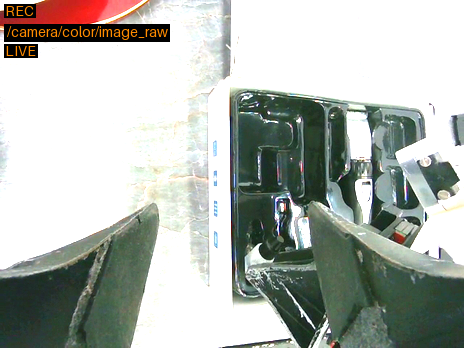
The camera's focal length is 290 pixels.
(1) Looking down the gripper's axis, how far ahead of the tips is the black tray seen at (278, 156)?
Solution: ~5.5 inches
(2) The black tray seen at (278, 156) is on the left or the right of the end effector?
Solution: right
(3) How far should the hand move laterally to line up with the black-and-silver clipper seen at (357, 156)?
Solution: right by 5.4 inches
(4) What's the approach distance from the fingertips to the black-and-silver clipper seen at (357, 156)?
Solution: ~5.4 inches
